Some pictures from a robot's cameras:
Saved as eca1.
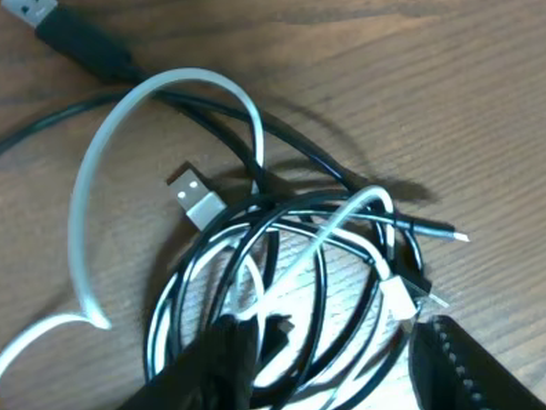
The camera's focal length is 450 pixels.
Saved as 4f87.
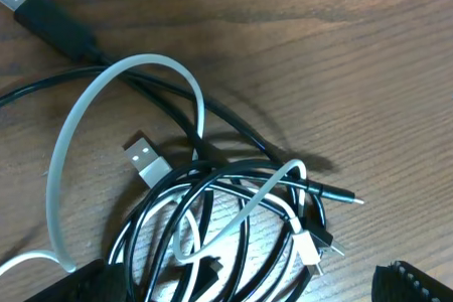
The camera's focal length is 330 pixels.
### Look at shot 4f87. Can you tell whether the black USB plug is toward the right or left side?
Left

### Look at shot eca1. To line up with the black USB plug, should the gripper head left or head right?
Left

